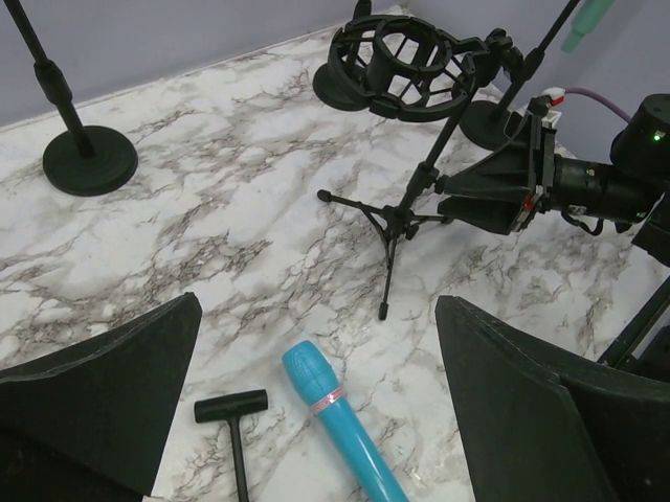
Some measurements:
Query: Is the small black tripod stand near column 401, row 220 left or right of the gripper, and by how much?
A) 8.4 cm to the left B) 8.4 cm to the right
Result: B
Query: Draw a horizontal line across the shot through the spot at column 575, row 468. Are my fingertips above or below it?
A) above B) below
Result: A
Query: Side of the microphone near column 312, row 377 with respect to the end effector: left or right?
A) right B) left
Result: B
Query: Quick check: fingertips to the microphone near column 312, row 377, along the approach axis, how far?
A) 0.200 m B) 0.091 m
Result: B
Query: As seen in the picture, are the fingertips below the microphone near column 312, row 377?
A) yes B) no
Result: B
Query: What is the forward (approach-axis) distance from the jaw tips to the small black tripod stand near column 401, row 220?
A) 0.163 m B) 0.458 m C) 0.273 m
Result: C
